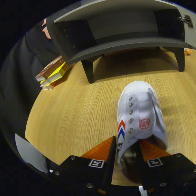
[request] Tell me how far into the scene the cabinet near (122, 45) sits, measured from the camera. [cm]
[reply] 5.5
[request] Tell me how far into the scene point (70, 94) sits, measured from the camera. [cm]
[reply] 10.9
[request] Tell me how far into the scene point (165, 84) sits, measured from the camera. [cm]
[reply] 6.3
